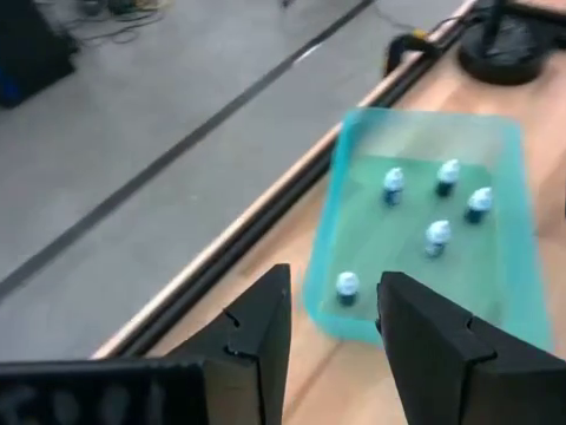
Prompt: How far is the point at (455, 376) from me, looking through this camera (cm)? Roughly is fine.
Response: 6

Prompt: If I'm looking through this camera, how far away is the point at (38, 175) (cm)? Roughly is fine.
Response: 184

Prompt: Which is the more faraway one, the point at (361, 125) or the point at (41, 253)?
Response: point at (41, 253)

